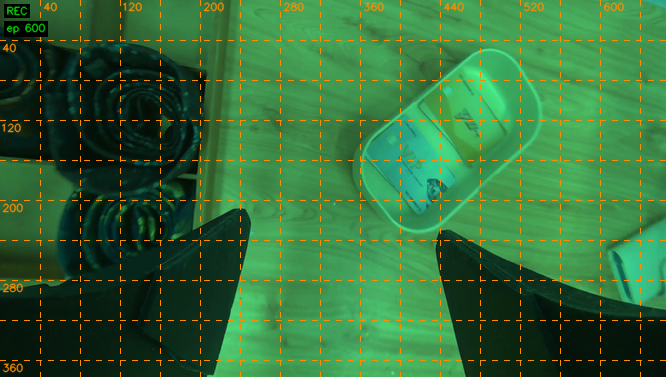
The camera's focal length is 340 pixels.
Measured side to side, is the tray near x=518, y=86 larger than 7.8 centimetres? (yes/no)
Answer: yes
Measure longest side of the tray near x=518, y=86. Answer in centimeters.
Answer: around 19.4 centimetres
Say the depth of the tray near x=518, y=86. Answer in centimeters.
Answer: around 33.0 centimetres
